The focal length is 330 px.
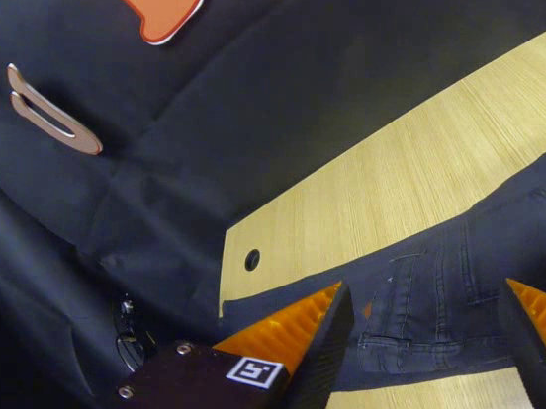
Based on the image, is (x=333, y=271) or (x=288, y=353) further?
(x=333, y=271)

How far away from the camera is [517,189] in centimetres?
24.6

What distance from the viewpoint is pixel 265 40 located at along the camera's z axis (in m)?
0.379

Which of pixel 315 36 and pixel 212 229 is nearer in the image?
pixel 315 36

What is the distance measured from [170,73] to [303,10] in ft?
0.738

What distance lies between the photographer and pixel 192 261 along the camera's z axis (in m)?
0.897

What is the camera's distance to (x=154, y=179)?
67.0 centimetres

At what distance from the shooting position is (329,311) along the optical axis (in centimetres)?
13.5

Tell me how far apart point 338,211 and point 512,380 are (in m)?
0.378

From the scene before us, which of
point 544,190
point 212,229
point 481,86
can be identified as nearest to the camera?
point 544,190

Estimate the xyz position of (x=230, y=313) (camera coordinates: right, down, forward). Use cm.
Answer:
(-10.9, 25.5, 63.6)

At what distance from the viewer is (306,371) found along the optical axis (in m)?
0.094

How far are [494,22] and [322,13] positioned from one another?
25.2 cm

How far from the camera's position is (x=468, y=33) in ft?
1.053

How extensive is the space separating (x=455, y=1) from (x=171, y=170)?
609mm

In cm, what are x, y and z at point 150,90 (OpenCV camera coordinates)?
(-21.8, -18.6, 46.3)

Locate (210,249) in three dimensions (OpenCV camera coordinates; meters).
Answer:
(-0.182, 0.140, 0.863)

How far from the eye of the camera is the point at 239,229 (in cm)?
78.9

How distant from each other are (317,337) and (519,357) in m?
0.080

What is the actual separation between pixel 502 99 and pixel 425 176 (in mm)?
169

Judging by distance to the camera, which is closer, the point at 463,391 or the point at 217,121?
the point at 463,391

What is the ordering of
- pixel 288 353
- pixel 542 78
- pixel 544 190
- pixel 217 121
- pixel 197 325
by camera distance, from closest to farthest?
1. pixel 288 353
2. pixel 544 190
3. pixel 542 78
4. pixel 217 121
5. pixel 197 325

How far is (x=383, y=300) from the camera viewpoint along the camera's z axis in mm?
328
